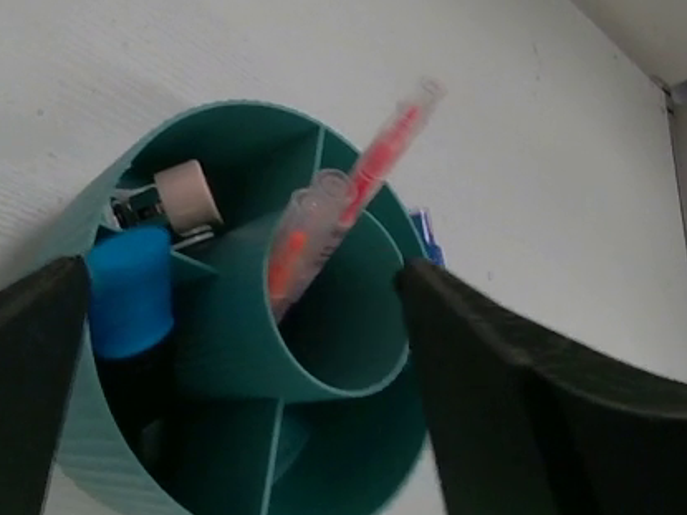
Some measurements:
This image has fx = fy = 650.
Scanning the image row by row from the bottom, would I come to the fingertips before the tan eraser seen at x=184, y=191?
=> yes
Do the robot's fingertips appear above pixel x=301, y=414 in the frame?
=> yes
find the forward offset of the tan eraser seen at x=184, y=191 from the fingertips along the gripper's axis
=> about 5.2 cm
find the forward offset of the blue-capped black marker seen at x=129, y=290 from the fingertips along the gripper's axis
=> about 1.0 cm
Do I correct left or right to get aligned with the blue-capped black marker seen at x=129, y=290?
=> left
